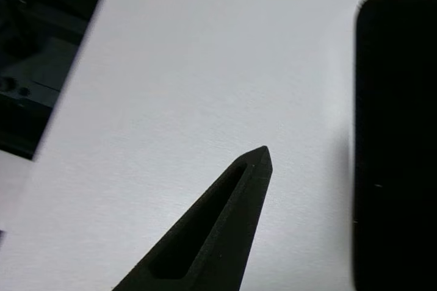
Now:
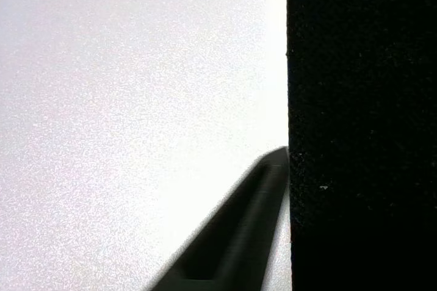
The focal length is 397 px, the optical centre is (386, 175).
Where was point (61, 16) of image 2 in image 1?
[177, 61]
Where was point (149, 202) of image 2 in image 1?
hidden
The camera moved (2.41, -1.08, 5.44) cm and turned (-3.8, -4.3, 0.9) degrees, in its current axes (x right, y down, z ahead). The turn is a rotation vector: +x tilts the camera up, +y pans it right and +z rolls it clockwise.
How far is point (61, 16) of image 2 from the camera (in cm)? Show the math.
In image 1: (177, 61)
Lens distortion: too large to triangulate
Depth by eye ≈ 13.0 cm
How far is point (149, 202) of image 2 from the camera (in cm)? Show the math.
In image 1: hidden, so can't triangulate
Depth by eye ≈ 13.3 cm
